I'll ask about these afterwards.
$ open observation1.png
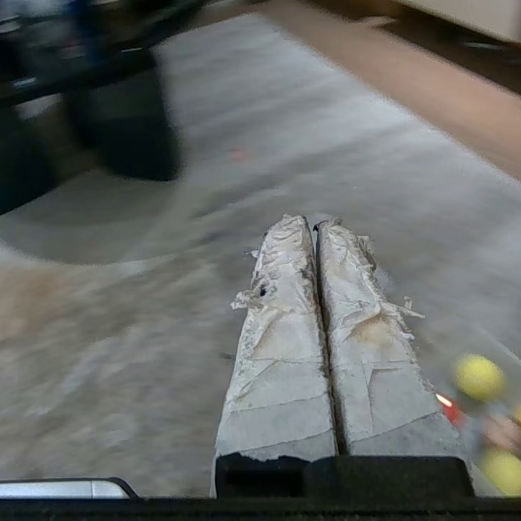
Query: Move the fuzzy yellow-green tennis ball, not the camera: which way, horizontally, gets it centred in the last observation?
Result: left
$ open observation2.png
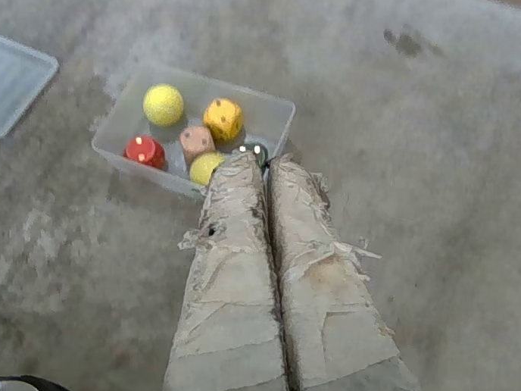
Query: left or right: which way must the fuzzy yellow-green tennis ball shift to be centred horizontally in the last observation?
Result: right
